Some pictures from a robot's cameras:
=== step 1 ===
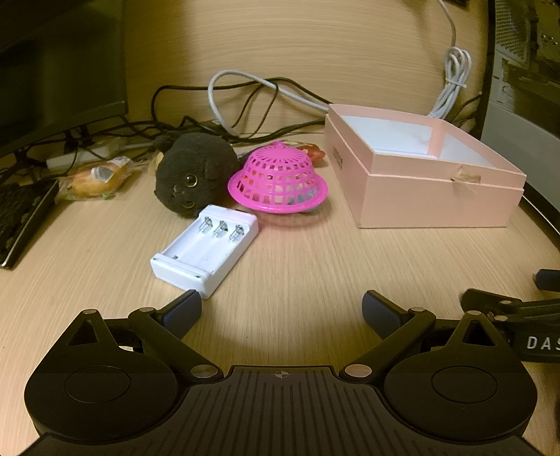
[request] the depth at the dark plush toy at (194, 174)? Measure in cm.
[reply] It's roughly 20.1 cm from the lens.
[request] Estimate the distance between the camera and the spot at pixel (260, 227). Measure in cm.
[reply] Maybe 22.3 cm.
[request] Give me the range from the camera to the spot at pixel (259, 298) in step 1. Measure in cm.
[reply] 16.7 cm, roughly.
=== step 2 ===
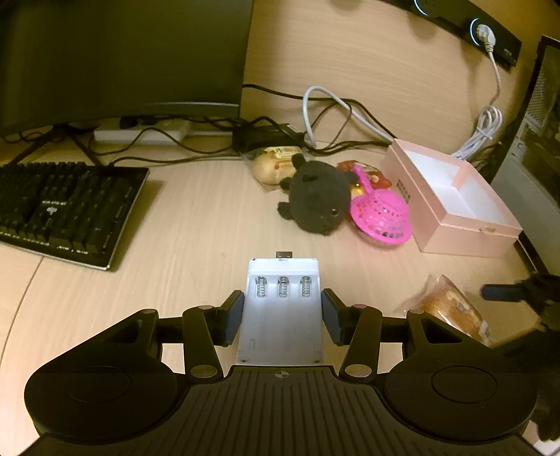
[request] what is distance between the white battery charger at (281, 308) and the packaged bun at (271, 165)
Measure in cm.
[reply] Around 22.9 cm, point to point.
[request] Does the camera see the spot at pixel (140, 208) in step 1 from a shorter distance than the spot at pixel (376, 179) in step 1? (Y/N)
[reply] N.
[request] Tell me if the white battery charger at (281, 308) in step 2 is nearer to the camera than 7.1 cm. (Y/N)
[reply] N.
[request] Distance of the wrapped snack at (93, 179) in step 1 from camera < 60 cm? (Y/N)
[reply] Y.
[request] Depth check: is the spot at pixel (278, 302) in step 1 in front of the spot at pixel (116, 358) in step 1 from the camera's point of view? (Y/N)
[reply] N.
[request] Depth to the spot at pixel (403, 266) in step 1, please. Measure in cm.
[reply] Looks like 18.9 cm.
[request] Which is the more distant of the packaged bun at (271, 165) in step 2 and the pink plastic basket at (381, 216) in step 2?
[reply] That's the packaged bun.
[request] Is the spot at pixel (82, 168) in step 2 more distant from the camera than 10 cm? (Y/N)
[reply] Y.
